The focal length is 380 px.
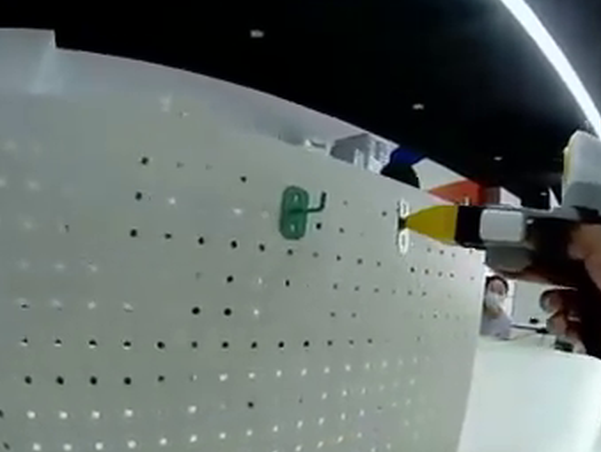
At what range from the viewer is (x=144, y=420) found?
23.4 cm

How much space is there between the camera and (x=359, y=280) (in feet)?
1.152

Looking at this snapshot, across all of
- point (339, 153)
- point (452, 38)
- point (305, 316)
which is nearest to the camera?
point (305, 316)

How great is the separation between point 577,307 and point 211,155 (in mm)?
292

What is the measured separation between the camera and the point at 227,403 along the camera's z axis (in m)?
0.272

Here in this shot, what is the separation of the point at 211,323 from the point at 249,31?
104.45 inches

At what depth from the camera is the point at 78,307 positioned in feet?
0.719

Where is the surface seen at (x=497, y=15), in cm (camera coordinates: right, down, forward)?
(126.5, -153.7, 203.8)

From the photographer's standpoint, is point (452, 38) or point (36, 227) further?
point (452, 38)

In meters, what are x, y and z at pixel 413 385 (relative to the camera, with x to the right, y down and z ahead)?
(0.132, 0.183, 0.393)

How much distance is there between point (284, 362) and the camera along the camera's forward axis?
303 mm

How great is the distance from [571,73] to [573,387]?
2.213m

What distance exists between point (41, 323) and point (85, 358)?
1.60 inches

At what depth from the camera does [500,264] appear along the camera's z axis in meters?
0.235

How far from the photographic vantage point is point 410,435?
39.0cm

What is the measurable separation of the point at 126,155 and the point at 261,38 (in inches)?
104.37

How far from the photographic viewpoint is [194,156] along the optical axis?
27.1cm

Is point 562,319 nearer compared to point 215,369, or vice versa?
point 562,319

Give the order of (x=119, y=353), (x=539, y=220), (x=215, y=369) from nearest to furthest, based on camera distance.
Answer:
(x=539, y=220) → (x=119, y=353) → (x=215, y=369)

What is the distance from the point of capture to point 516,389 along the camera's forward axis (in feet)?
2.815

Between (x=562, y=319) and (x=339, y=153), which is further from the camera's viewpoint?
(x=339, y=153)

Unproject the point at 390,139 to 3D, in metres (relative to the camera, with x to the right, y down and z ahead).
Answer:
(0.919, -0.933, 3.797)
